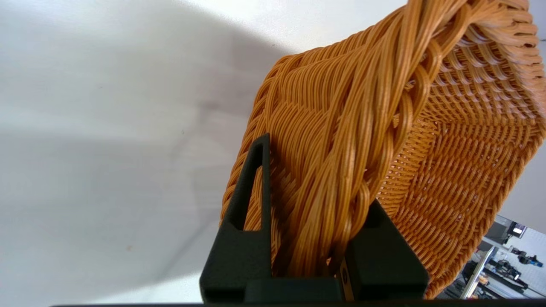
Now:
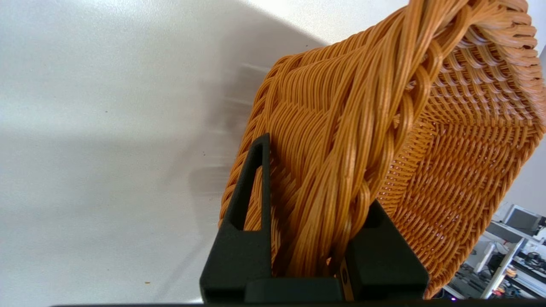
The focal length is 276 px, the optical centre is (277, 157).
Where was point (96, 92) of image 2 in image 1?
[88, 65]
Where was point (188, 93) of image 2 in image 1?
[166, 73]
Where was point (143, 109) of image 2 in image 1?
[127, 83]
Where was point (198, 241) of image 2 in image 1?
[174, 210]
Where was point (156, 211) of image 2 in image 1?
[136, 177]
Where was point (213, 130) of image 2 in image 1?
[188, 108]
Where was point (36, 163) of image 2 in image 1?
[34, 122]
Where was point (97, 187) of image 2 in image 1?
[85, 148]
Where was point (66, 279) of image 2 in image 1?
[54, 231]
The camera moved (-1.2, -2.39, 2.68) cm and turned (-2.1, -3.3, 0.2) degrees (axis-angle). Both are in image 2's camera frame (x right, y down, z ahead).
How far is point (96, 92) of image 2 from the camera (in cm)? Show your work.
Match in image 1: (88, 65)
Lens distortion: small
Corrected for the turn = (88, 65) rotated by (2.1, 3.3, -0.2) degrees = (108, 58)
Disparity in y = 58 - 92 = -34 px
Pixels from centre = 58 - 157 = -99 px
Depth = (focal length * move down - pixels from centre * move ahead) / disparity = (276 * (-2.39) - (-99) * 2.68) / (-34) = (-659.64 - (-265.32)) / (-34) = -394.32 / (-34) = 11.6 cm
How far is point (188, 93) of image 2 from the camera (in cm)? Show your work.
Match in image 1: (166, 73)
Lens distortion: small
Corrected for the turn = (166, 73) rotated by (2.1, 3.3, -0.2) degrees = (183, 64)
Disparity in y = 64 - 93 = -29 px
Pixels from centre = 64 - 157 = -93 px
Depth = (focal length * move down - pixels from centre * move ahead) / disparity = (276 * (-2.39) - (-93) * 2.68) / (-29) = (-659.64 - (-249.24)) / (-29) = -410.4 / (-29) = 14.2 cm
